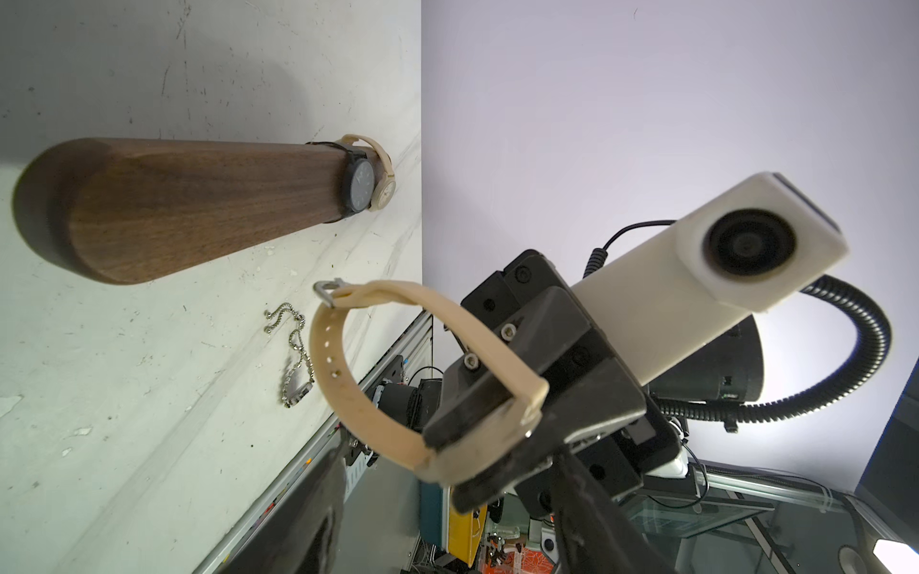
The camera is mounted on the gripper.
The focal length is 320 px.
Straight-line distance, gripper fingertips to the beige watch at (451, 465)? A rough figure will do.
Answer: 2 cm.
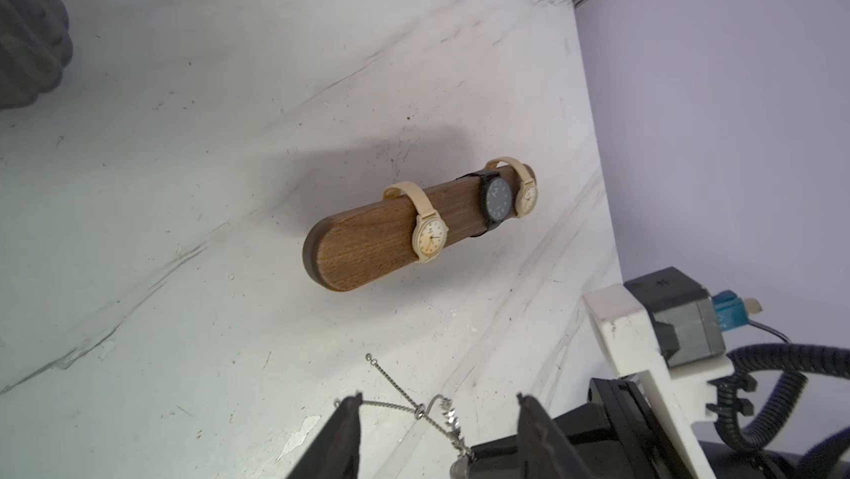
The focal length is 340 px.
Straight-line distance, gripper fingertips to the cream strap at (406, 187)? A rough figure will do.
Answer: 19 cm.
